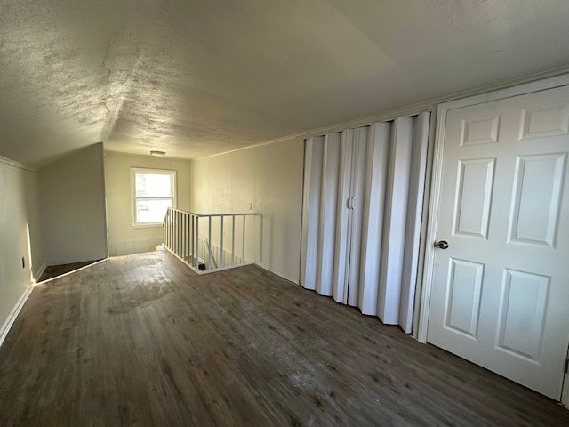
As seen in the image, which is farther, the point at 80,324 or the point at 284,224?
the point at 284,224

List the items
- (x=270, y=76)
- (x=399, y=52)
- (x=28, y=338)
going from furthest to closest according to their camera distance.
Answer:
(x=28, y=338), (x=270, y=76), (x=399, y=52)

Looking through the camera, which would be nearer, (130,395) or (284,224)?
(130,395)

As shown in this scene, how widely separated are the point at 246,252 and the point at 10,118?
3496mm

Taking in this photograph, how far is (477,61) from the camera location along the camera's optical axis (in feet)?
4.75

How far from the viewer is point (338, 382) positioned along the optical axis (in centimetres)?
172

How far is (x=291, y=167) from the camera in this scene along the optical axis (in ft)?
11.6

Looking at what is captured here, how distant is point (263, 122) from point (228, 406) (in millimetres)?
2611

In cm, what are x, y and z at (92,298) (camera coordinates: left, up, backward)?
(228, -101, -288)

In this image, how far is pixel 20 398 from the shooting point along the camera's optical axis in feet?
4.96

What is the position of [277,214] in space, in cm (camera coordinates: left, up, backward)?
(11, -2, -384)

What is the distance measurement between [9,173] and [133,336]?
7.27 feet

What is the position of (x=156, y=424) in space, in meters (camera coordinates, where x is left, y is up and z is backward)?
(0.73, -1.20, -1.37)

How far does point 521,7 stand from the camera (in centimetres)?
100

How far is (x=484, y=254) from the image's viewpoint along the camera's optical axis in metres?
1.90

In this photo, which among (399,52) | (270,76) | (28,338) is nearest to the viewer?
(399,52)

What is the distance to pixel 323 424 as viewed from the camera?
1.41m

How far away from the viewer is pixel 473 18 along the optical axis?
3.54 feet

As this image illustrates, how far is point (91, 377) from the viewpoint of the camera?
1.70 metres

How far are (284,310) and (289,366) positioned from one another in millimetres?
879

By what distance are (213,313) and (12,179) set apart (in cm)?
265

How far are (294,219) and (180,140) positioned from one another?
2306 mm

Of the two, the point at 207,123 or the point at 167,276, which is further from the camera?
the point at 167,276
